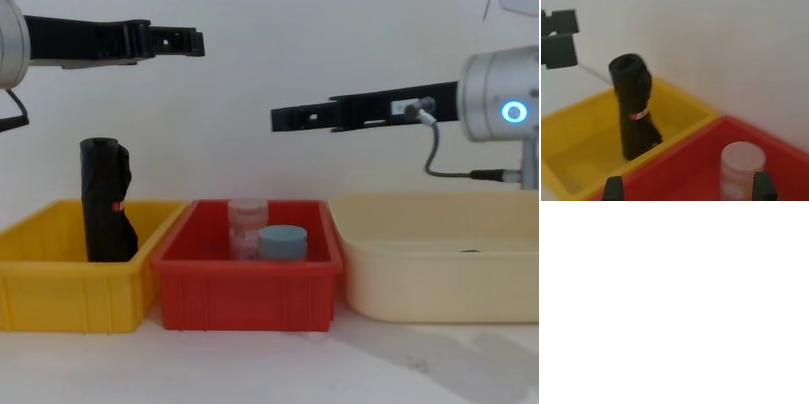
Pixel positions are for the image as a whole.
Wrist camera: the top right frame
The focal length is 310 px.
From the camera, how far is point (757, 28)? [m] Relative to the camera, point (757, 28) sits at a depth of 0.376 m.
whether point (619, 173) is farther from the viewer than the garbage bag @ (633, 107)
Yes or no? no
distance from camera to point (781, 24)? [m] In this image, the depth of point (781, 24) is roughly 0.351 m.
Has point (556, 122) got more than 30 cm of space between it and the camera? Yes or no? yes
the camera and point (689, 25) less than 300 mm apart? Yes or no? no
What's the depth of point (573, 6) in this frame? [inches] The estimated depth of point (573, 6) from the camera is 25.8 in.
